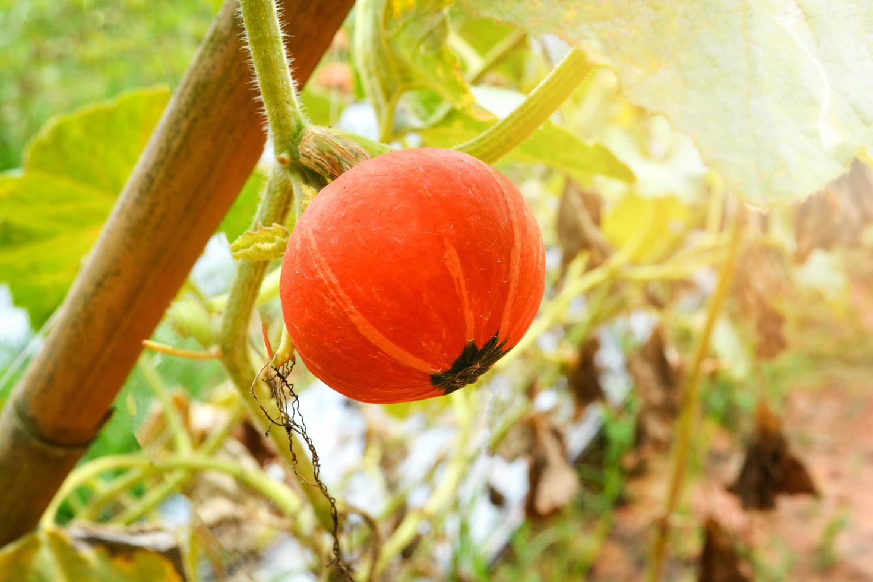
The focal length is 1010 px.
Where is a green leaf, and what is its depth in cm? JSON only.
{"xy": [535, 145], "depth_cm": 62.8}
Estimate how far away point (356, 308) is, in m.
0.41
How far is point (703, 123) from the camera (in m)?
0.41
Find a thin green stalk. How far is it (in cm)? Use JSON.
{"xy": [176, 462], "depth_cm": 72.5}
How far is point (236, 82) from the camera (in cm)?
50.1
